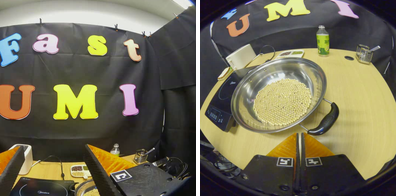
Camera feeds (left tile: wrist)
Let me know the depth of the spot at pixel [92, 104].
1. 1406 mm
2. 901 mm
2.
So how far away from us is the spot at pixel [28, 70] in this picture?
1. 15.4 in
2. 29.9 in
2.
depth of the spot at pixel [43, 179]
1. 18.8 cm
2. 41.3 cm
2.
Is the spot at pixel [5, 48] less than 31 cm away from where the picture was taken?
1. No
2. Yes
1.
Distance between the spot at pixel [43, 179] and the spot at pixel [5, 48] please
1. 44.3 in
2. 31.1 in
1.
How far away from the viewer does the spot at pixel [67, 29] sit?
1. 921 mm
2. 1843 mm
1.
